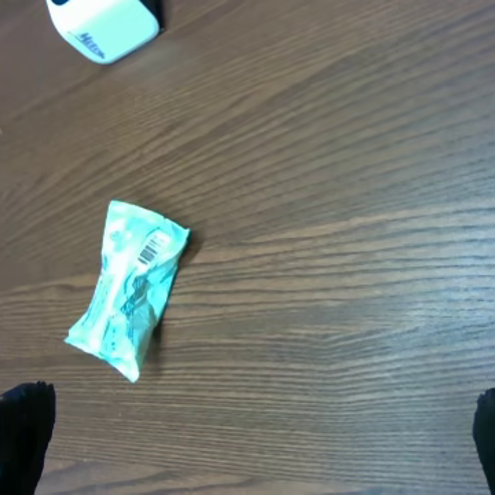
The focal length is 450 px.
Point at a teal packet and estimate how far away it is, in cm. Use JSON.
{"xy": [145, 239], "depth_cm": 34.9}
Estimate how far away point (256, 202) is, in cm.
33.5
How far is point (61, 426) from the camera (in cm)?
40.0
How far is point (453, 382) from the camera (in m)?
0.249
